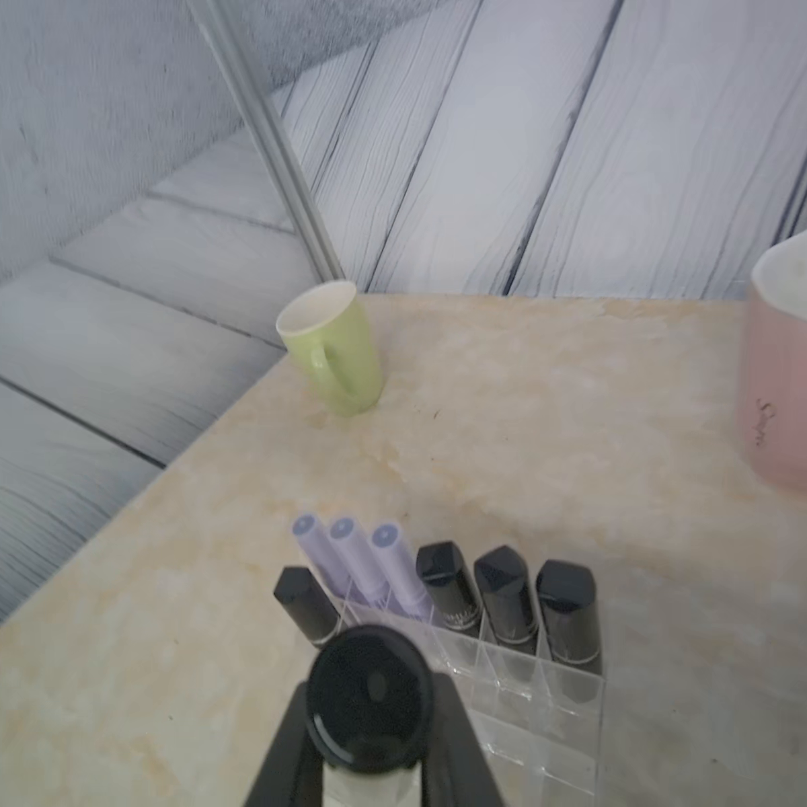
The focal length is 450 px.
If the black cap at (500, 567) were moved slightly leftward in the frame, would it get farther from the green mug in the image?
No.
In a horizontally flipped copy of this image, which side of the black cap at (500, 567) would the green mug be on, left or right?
Right.
